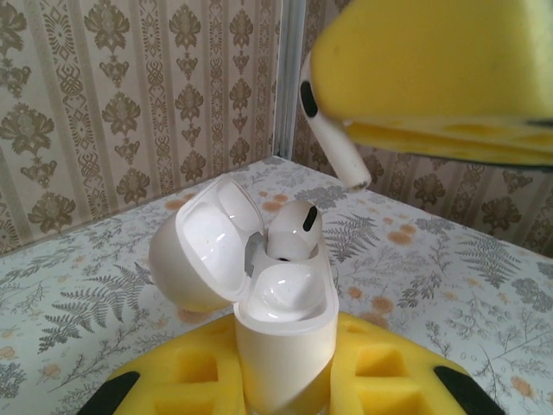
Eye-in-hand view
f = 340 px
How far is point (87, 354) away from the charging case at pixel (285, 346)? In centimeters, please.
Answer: 37.9
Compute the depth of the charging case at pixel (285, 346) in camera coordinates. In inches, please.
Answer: 2.4
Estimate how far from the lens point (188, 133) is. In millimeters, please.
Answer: 695
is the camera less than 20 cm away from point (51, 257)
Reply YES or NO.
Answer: NO.
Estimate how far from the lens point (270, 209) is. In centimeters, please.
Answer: 65.2
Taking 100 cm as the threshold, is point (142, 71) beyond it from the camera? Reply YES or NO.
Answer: NO.
